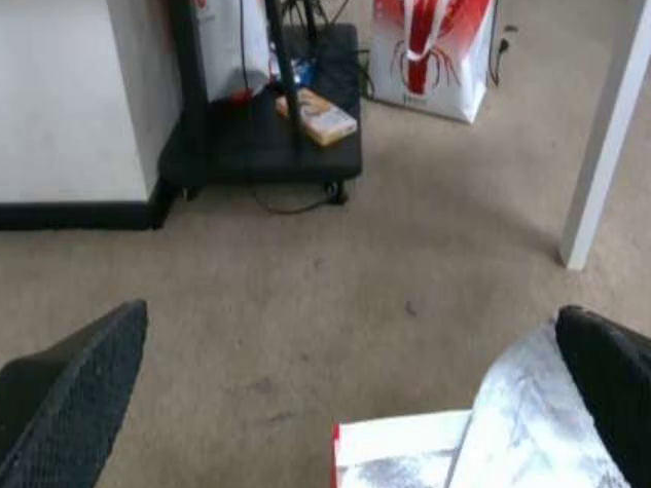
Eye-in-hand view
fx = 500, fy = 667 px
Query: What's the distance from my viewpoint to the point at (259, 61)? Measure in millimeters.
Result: 1068
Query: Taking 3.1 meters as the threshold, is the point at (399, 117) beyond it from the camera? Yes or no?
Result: no
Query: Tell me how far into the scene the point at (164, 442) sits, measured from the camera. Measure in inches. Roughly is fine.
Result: 26
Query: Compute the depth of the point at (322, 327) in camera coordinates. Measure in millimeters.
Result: 793
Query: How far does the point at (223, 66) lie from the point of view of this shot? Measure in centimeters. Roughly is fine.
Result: 104
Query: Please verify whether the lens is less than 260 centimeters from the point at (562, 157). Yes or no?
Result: yes
